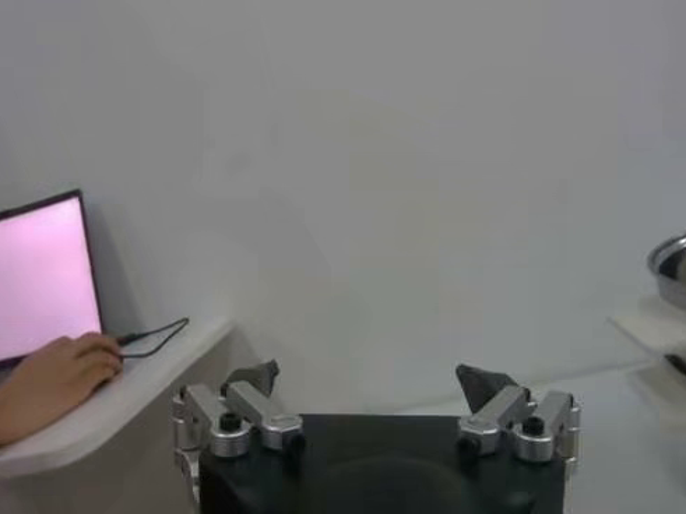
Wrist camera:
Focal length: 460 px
Give the depth of the surface at x=405, y=224 relative to the camera. Answer in a sentence. Answer: The scene depth at the surface at x=405, y=224 is 647 millimeters.
Find which of the surface at x=625, y=432 and the surface at x=368, y=217 lies farther from the camera. Answer in a sentence. Answer: Comparing the surface at x=625, y=432 with the surface at x=368, y=217, the object at greater depth is the surface at x=368, y=217.
What's the distance from my viewpoint to the surface at x=20, y=375? Answer in a sentence. Answer: The surface at x=20, y=375 has a depth from the camera of 461 millimeters.
Depth of the surface at x=376, y=92 from the viewer? Answer in a sentence. Answer: In this image, the depth of the surface at x=376, y=92 is roughly 622 millimeters.
